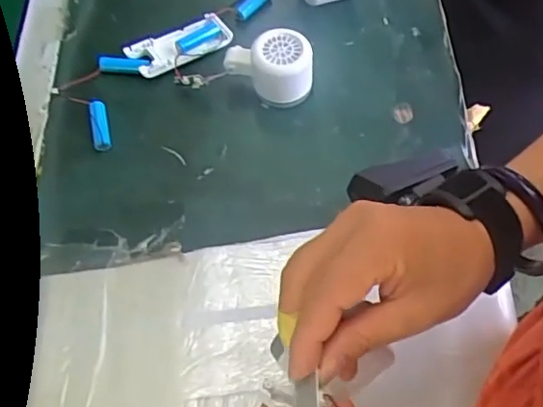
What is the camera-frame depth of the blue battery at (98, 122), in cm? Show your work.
Opposite edges: (96, 99), (103, 151)
True size parallel to the image plane ≈ 4.9 cm
Size in pixels = √((103 − 96)² + (151 − 99)²) = 52 px
Focal length ≈ 590 px
Depth = focal length × true size / size in pixels = 590 × 4.9 / 52 = 55.6 cm
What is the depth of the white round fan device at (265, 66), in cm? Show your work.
Opposite edges: (223, 65), (313, 65)
True size parallel to the image plane ≈ 8.8 cm
Size in pixels = 313 − 223 = 90 px
Depth = focal length × true size / size in pixels = 590 × 8.8 / 90 = 57.7 cm
